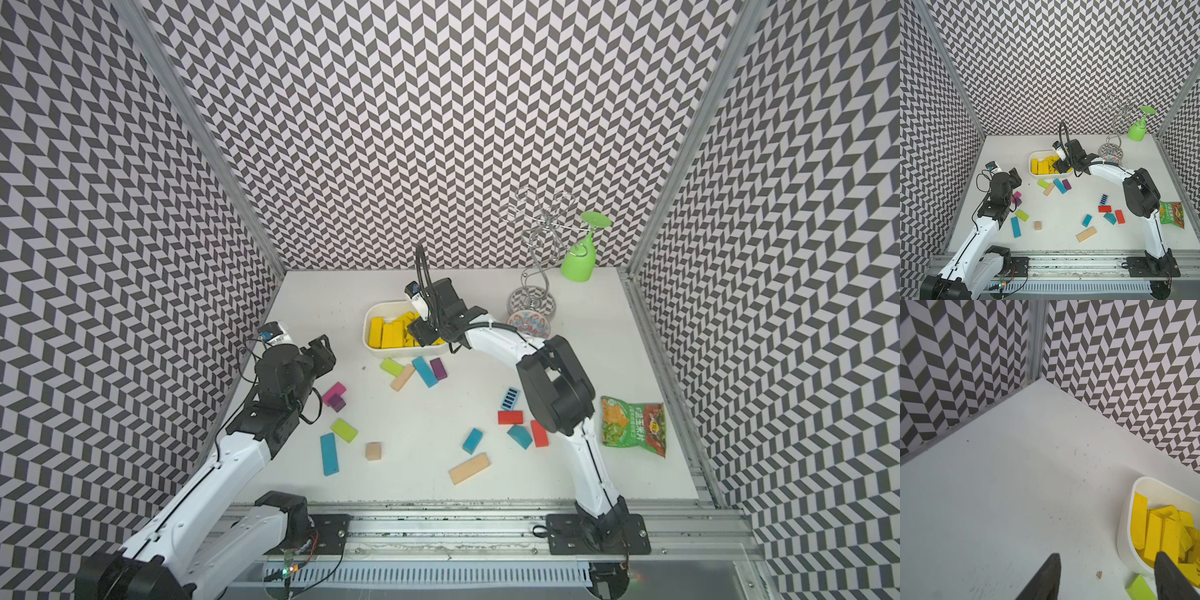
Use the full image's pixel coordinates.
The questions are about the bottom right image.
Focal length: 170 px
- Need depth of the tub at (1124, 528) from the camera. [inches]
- Approximately 9.3 in
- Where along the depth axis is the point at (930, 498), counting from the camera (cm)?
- Approximately 29.5 cm
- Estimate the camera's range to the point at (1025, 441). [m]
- Approximately 0.379 m
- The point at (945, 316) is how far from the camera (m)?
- Approximately 0.320 m
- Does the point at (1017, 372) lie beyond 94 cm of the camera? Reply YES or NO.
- NO
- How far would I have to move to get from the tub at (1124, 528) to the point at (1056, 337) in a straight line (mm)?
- Approximately 466 mm
